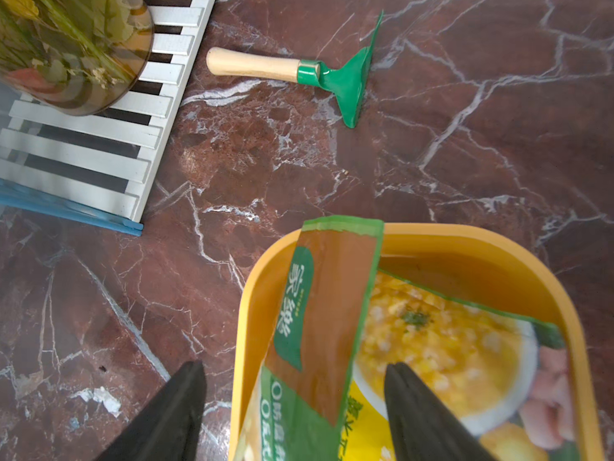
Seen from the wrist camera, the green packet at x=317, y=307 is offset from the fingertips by 0.9 cm right.
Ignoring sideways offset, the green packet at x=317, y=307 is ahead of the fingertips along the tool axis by 1.7 cm.
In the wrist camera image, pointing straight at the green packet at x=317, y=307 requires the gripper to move up.
